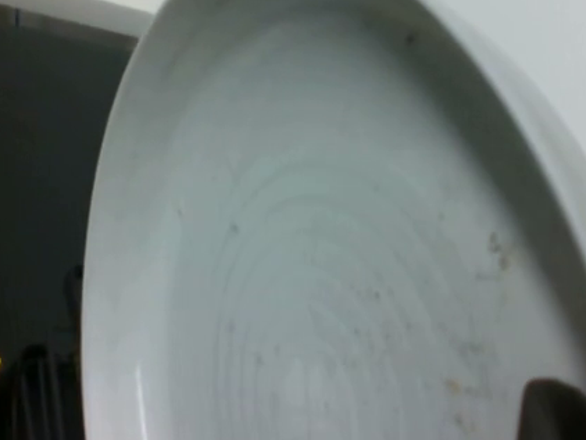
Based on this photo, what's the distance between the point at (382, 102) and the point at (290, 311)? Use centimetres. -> About 6.1 cm
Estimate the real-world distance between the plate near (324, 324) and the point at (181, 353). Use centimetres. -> About 6.5 cm
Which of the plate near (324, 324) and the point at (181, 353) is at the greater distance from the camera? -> The point at (181, 353)
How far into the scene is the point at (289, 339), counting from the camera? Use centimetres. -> About 20.9 cm
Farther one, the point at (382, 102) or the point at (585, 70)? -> The point at (585, 70)
